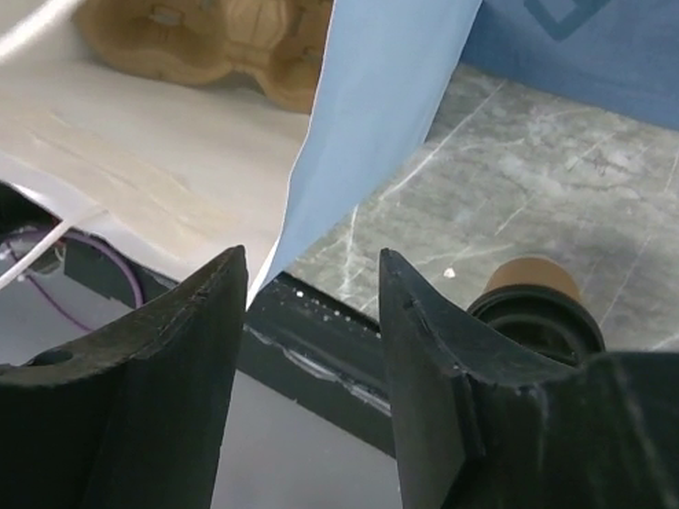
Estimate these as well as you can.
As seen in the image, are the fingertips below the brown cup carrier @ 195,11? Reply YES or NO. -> YES.
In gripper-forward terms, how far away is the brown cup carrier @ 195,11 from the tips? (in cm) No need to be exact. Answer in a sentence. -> The approach depth from the fingertips to the brown cup carrier @ 195,11 is about 24 cm.
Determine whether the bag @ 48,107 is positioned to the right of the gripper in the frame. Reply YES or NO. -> NO
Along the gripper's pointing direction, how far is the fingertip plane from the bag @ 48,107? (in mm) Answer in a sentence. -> The approach-axis offset between the TCP and the bag @ 48,107 is 125 mm.
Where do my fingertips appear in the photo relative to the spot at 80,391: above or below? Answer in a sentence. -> In the photo, the fingertips are above the spot at 80,391.
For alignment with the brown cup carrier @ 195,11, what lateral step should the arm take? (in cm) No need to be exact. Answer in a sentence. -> For the fingers to line up with the brown cup carrier @ 195,11, the hand should shift 8 cm to the left.
